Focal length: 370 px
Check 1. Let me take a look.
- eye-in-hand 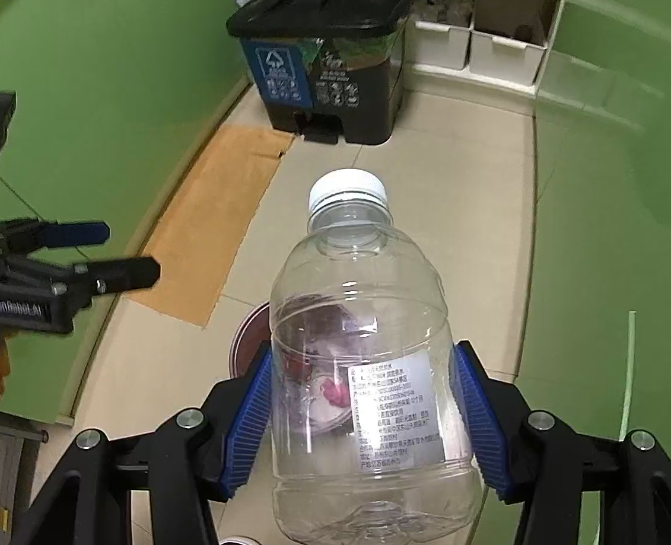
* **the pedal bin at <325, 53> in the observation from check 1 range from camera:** 67.7 centimeters
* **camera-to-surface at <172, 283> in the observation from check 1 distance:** 82.6 centimeters
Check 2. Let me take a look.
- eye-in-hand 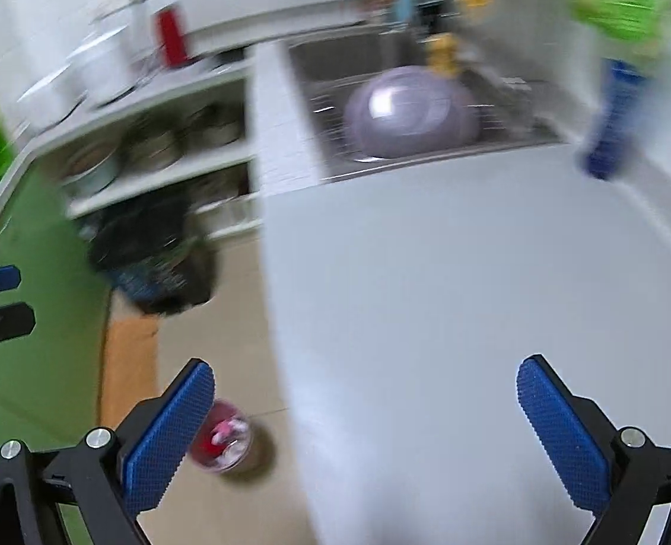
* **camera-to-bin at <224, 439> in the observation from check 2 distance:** 101.3 centimeters
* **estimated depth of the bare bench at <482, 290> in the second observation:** 33.5 centimeters
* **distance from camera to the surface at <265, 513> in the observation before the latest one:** 57.6 centimeters
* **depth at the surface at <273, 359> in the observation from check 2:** 122.5 centimeters
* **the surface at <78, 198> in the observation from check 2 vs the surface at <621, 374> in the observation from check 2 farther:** The surface at <78, 198> in the observation from check 2
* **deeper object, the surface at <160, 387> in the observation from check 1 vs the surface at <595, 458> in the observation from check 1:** The surface at <160, 387> in the observation from check 1
